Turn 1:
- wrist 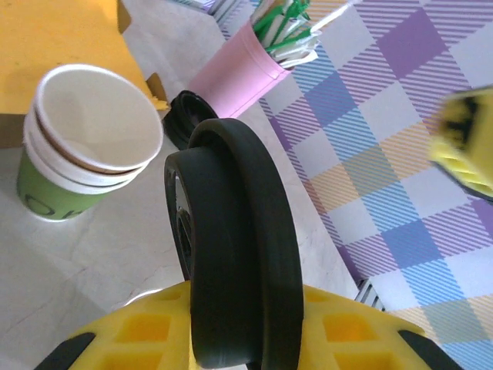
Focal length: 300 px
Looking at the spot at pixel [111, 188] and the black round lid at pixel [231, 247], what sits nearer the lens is the black round lid at pixel [231, 247].
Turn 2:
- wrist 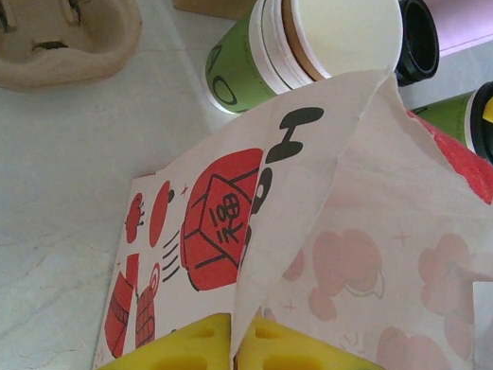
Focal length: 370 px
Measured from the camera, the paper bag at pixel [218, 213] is 13 centimetres away.
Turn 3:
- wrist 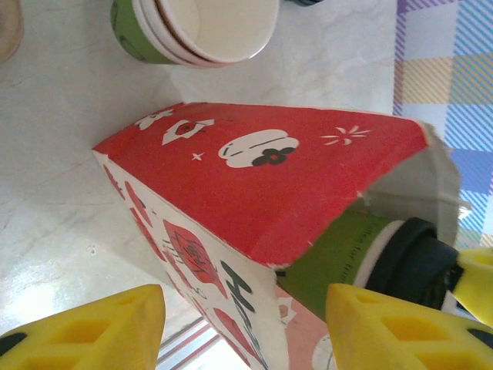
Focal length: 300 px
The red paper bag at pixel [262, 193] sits 12 centimetres from the camera.
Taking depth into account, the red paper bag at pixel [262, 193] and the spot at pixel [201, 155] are 6 centimetres apart.
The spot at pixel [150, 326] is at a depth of 8 centimetres.
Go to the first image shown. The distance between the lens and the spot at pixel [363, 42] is 60 centimetres.
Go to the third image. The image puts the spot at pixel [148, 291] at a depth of 8 centimetres.
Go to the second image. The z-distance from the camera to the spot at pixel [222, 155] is 14 centimetres.
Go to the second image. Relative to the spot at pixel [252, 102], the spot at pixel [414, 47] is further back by 15 centimetres.
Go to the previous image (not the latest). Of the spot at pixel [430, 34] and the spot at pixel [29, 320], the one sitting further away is the spot at pixel [430, 34].
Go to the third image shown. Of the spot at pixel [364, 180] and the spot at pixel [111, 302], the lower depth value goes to the spot at pixel [111, 302].
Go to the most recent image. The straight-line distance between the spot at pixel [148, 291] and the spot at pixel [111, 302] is 1 centimetre.
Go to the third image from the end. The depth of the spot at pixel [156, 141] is 24 centimetres.
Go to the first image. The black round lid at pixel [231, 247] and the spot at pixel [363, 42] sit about 65 centimetres from each other.
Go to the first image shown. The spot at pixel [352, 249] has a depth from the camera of 70 centimetres.
